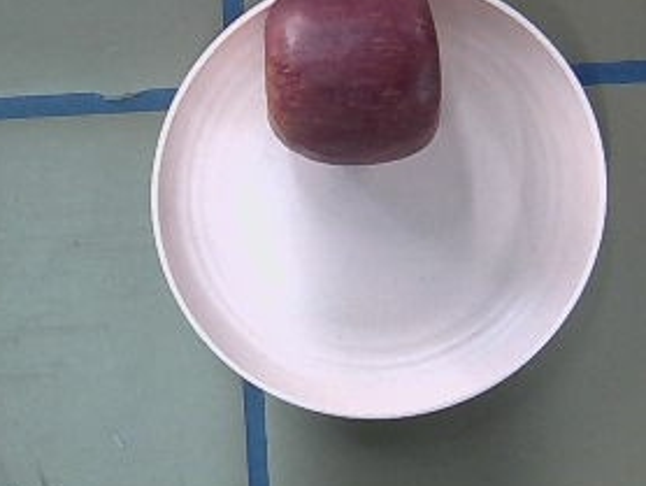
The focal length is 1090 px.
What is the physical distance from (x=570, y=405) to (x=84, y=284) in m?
0.236

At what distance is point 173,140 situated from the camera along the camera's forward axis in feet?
1.531

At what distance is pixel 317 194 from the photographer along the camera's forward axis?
0.492 metres

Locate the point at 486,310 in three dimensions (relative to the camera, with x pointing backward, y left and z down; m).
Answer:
(-0.501, -0.075, 0.031)

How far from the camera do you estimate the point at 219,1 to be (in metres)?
0.479

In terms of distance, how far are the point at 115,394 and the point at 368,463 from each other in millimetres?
126

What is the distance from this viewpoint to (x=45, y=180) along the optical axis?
0.491 m

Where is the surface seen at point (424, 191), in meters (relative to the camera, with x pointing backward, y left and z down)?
(-0.495, -0.045, -0.023)

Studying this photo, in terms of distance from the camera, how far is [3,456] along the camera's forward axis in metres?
0.516

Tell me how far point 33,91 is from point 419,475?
256mm

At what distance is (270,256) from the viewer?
1.626 feet

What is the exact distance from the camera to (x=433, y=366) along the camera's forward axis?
1.646ft

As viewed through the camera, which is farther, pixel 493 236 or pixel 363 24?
pixel 493 236

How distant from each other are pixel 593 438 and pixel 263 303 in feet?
0.564

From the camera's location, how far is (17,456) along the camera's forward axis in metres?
0.516

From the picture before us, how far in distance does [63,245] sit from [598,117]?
0.250m

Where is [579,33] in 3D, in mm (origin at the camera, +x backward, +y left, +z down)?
(-488, -113, -93)

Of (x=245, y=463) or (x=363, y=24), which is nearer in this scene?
(x=363, y=24)

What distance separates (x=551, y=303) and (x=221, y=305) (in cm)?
14.7

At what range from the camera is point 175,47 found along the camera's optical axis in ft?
1.581
